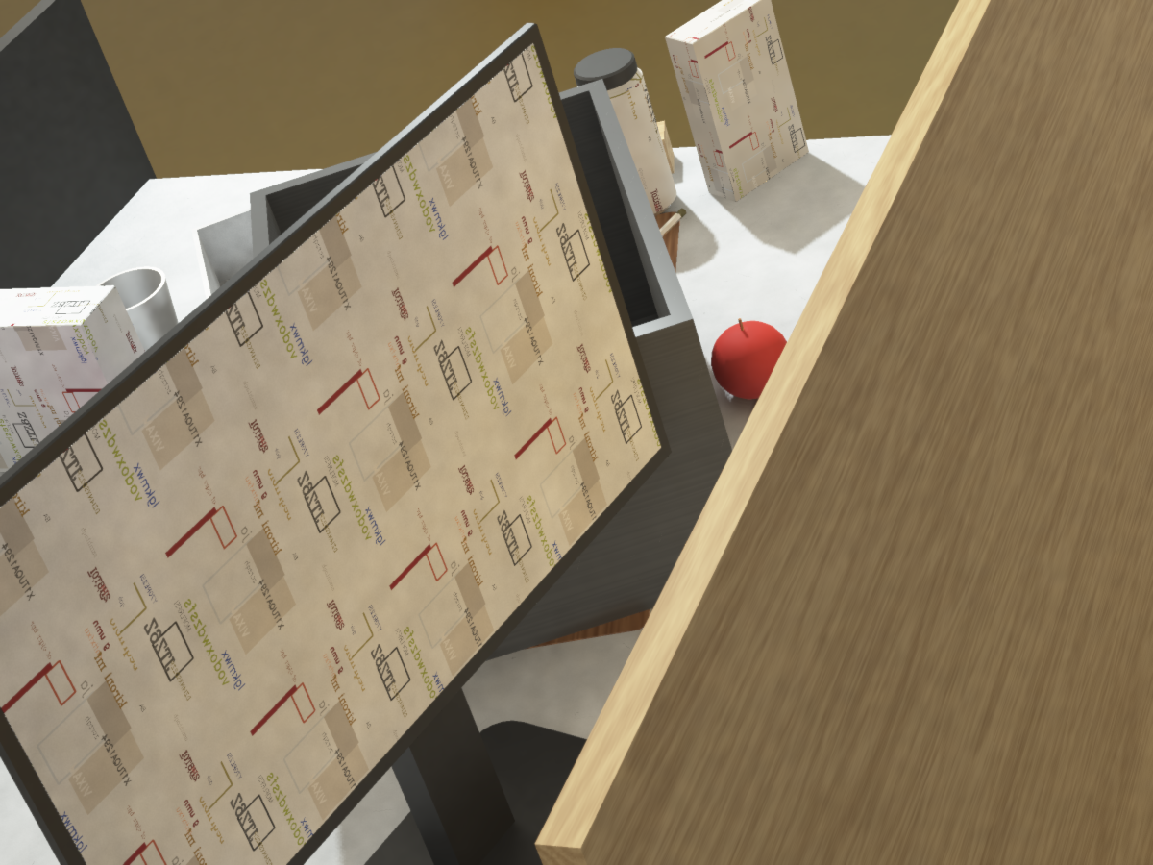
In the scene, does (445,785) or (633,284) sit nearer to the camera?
(445,785)

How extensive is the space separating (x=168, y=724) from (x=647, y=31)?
315.8 centimetres

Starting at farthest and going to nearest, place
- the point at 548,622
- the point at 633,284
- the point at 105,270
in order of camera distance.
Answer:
the point at 105,270, the point at 633,284, the point at 548,622

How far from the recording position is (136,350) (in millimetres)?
2026

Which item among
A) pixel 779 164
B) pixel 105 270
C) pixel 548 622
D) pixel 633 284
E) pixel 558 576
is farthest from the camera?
pixel 105 270

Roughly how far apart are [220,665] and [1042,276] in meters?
0.581

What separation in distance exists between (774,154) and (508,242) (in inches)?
30.13

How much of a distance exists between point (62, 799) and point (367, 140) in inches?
122.03

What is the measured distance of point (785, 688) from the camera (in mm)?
1110

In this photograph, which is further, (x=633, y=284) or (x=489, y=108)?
(x=633, y=284)

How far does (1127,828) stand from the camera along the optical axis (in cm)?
171.2

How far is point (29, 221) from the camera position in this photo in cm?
236.2

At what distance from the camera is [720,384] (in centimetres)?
187.3

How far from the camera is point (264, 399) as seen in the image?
4.236ft

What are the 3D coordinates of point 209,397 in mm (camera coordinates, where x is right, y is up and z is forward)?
(-195, 19, 1258)

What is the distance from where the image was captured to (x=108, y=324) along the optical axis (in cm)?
199.1

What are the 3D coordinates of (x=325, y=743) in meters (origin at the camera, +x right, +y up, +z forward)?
(-0.145, -0.180, 1.370)

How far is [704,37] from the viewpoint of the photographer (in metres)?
2.063

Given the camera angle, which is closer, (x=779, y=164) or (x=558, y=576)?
(x=558, y=576)

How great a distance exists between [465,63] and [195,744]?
10.541 feet

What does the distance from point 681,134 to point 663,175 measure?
1794mm

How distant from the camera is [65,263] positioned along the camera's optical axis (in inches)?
94.98

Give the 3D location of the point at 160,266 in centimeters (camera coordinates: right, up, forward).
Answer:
(-41.4, 16.5, 236.1)
